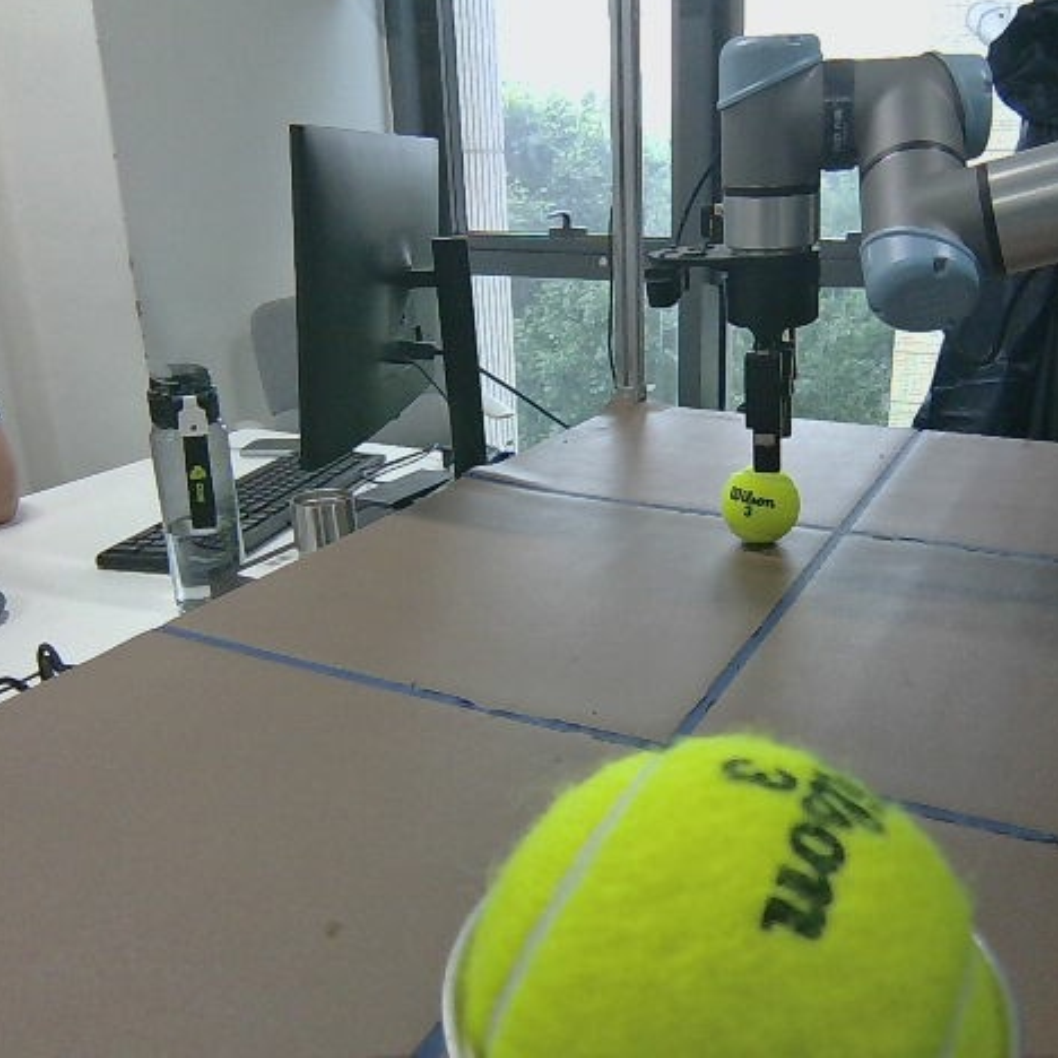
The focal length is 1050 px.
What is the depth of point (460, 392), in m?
1.249
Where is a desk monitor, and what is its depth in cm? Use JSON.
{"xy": [362, 186], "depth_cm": 107.2}
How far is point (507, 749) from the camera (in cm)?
60.3
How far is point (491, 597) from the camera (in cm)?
81.0
